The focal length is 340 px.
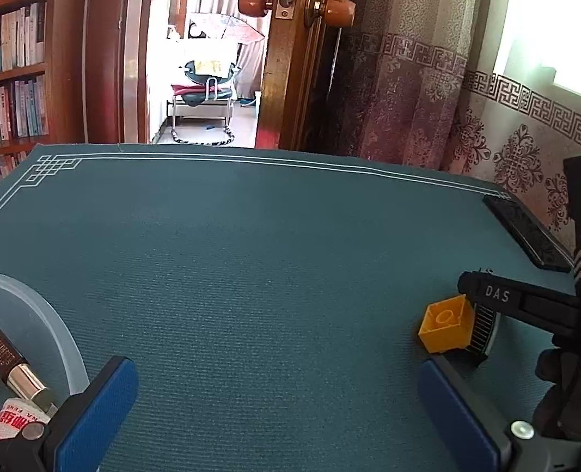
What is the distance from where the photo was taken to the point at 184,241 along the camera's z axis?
0.837 feet

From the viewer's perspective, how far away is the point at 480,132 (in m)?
0.485

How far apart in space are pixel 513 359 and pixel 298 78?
49.6cm

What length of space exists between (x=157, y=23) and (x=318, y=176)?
2.293 meters

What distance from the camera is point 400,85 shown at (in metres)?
0.576

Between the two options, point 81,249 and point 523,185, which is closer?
point 81,249

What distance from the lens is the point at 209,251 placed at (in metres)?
0.251

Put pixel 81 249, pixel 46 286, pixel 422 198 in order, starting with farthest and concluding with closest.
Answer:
pixel 422 198 → pixel 81 249 → pixel 46 286

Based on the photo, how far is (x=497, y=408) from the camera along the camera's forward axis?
0.167 meters

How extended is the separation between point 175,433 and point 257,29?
446.6 centimetres

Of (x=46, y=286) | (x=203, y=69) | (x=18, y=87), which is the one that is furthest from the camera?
(x=203, y=69)

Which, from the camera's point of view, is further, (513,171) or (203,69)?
(203,69)

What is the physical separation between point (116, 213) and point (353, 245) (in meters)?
0.214

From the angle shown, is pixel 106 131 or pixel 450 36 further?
pixel 106 131

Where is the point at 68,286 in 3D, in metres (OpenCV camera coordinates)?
(-0.154, 0.033, 0.194)

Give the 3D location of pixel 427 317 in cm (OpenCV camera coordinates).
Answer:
(9.4, 5.4, 21.1)

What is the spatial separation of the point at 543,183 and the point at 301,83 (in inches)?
18.59

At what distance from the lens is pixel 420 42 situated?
0.522 m

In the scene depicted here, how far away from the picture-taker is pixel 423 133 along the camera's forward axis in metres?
0.589

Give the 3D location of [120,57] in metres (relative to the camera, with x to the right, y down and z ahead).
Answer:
(-0.570, -0.628, 0.923)

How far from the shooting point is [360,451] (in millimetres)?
141

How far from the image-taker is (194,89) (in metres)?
2.525

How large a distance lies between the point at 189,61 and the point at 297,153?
8.162 ft
